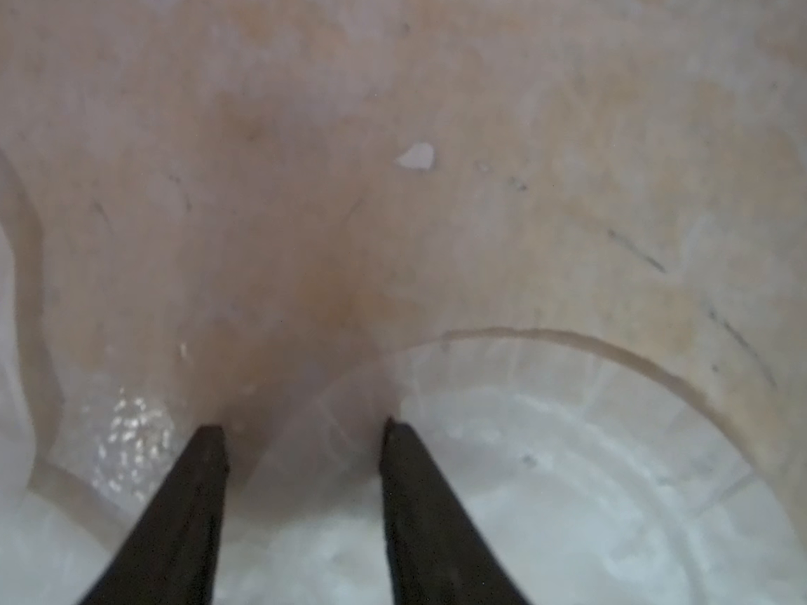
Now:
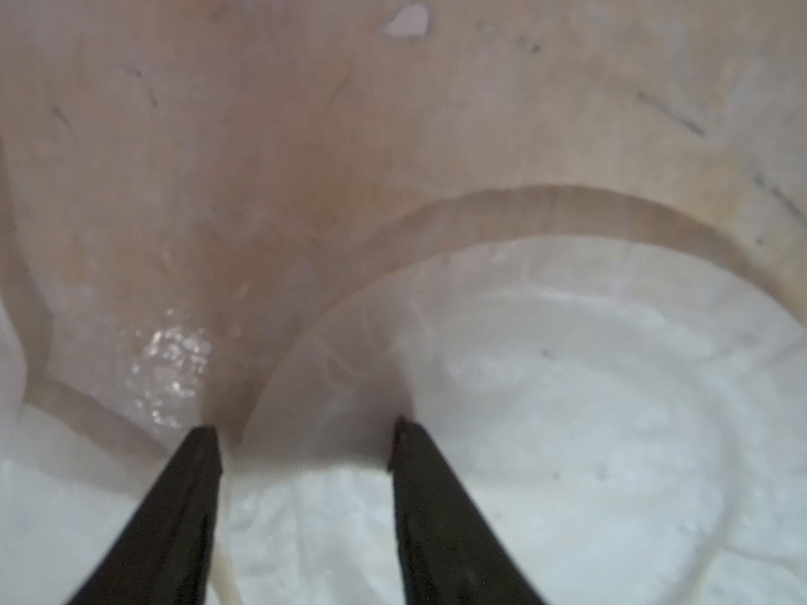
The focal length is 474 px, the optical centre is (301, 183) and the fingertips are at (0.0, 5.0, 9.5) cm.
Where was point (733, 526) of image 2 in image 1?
out of view
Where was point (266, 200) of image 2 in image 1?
[281, 301]
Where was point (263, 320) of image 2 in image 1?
[268, 414]
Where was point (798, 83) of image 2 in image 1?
[740, 233]
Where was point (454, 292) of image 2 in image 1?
[450, 377]
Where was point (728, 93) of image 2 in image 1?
[683, 237]
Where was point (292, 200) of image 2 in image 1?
[305, 303]
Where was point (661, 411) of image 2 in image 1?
[627, 530]
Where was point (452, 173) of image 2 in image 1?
[449, 288]
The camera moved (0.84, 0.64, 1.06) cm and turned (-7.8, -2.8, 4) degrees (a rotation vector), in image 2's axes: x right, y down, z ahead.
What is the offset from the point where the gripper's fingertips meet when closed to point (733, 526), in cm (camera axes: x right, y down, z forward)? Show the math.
In image 1: out of view, so can't triangulate
Estimated depth ≈ 9.3 cm
Right of the camera ≈ 8.5 cm
Down from the camera ≈ 6.4 cm
From the fingertips = (right, down, depth) - fingertips = (8.5, 6.4, 9.3) - (0.0, 5.0, 9.5) = (8.5, 1.4, -0.2) cm
Between the fingers? no
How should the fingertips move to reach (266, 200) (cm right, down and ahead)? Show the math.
In image 1: (281, 301)
Lens distortion: small
With the camera's turn undone = (281, 301) rotated by (7.8, 2.8, -4) degrees = (310, 235)
Parallax in x = 310 - 266 = 44 px
Pixels from centre = 310 - 301 = 9 px
Depth = (focal length * move right - pixels from centre * move ahead) / parallax = (474 * 0.84 - 9 * 1.06) / 44 = (398.16 - 9.54) / 44 = 388.62 / 44 = 8.8 cm
Right of the camera = (x - centre x) * depth / focal length = (266 - 301) * 8.8 / 474 = -0.6 cm
Down from the camera = (y - centre y) * depth / focal length = (200 - 183) * 8.8 / 474 = 0.3 cm
From the fingertips = (right, down, depth) - fingertips = (-0.6, 0.3, 8.8) - (0.0, 5.0, 9.5) = (-0.6, -4.7, -0.7) cm
Between the fingers? no
